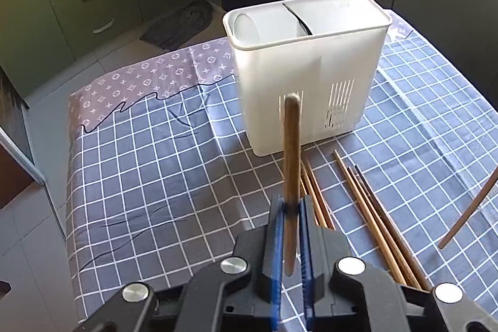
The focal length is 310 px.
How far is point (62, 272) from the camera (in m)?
0.847
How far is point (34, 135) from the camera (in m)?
1.224
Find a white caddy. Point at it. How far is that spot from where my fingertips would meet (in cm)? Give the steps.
Where the fingertips would meet: pixel (289, 210), depth ~ 13.1 cm
White caddy: pixel (308, 71), depth ~ 26.8 cm
Ahead = object depth - fingertip depth = 26.8 - 13.1 = 13.7 cm
Right of the fingertips ~ 1.6 cm
Down from the fingertips ~ -8.5 cm
Distance = sqrt(ahead**2 + right**2 + down**2) = sqrt(13.7**2 + 1.6**2 + (-8.5)**2) = 16.2 cm
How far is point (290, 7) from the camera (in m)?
0.279
